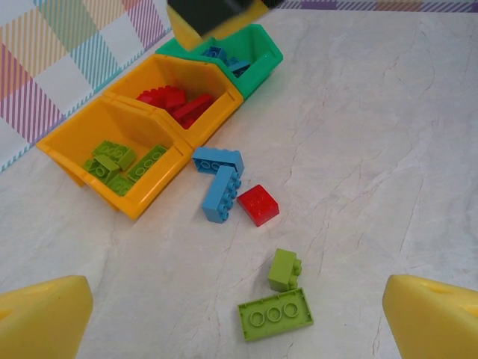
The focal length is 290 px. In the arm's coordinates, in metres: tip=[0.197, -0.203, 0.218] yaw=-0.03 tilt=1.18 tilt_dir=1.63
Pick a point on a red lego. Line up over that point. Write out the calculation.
Red lego: pixel (258, 203)
Where the gripper would land: below the image
Gap right in the image ≈ -0.012 m
Gap up in the image ≈ 0.166 m
Image right, in the arm's axes = (cos(yaw), sin(yaw)) = (cos(-0.03), sin(-0.03)) = (1.000, -0.030)
Image up, in the arm's axes = (-sin(yaw), cos(yaw)) = (0.030, 1.000)
Move = gap right · image right + gap up · image up = -0.012 · (1.000, -0.030) + 0.166 · (0.030, 1.000) = (-0.007, 0.166) m
Goal = tip + move = (0.197, -0.203) + (-0.007, 0.166) = (0.190, -0.037) m
Distance to move = √((-0.007)² + 0.166²) = 0.166 m
Already lined up (within 0.02 m)? 0.166 ≥ 0.02, so no
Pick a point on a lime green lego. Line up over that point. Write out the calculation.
Lime green lego: pixel (284, 312)
Where the gripper would land: below the image
Gap right in the image ≈ 0.005 m
Gap up in the image ≈ 0.049 m
Image right, in the arm's axes = (cos(yaw), sin(yaw)) = (cos(-0.03), sin(-0.03)) = (1.000, -0.030)
Image up, in the arm's axes = (-sin(yaw), cos(yaw)) = (0.030, 1.000)
Move = gap right · image right + gap up · image up = 0.005 · (1.000, -0.030) + 0.049 · (0.030, 1.000) = (0.006, 0.049) m
Goal = tip + move = (0.197, -0.203) + (0.006, 0.049) = (0.203, -0.154) m
Distance to move = √(0.006² + 0.049²) = 0.049 m
Already lined up (within 0.02 m)? 0.049 ≥ 0.02, so no
